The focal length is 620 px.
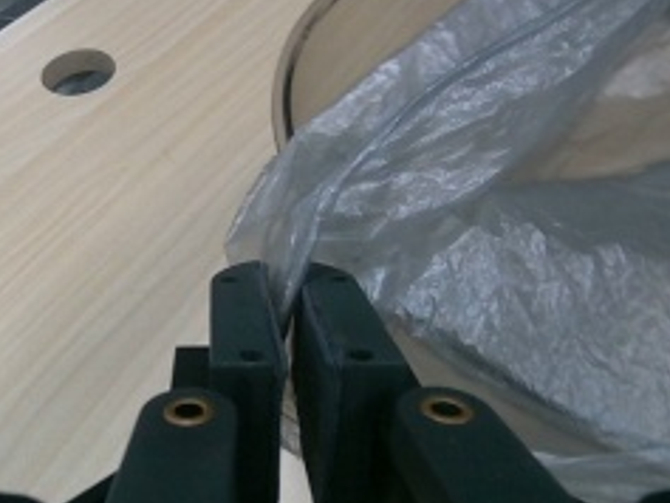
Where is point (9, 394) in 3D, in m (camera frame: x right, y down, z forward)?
(-0.143, 0.063, 0.249)

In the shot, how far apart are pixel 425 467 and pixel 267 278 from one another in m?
0.05

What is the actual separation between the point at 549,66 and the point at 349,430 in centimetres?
13.0

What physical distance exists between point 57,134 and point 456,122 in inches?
10.89

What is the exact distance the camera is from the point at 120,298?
0.28 m

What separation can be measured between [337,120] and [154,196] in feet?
0.69

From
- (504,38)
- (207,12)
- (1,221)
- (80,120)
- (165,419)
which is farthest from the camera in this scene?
(207,12)

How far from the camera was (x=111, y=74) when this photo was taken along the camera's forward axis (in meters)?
0.40

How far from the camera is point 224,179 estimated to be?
0.34 m

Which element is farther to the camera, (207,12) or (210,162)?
(207,12)

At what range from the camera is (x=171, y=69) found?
39.5 centimetres

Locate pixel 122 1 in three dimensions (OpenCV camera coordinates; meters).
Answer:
(-0.157, -0.186, 0.441)

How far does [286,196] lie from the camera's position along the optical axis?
0.419 feet

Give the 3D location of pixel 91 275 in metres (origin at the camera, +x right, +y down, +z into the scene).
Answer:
(-0.121, 0.012, 0.291)

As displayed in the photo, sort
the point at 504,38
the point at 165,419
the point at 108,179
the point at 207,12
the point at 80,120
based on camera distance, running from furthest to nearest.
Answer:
the point at 207,12, the point at 80,120, the point at 108,179, the point at 504,38, the point at 165,419

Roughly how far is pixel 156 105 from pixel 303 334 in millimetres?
316

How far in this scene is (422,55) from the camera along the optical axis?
157mm

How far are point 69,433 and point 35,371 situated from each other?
0.04 m

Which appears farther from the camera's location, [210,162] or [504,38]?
[210,162]

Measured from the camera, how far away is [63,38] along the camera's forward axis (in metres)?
0.41

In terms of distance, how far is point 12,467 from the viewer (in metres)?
0.23

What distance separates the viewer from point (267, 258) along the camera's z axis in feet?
0.38

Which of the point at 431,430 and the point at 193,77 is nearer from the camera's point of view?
the point at 431,430
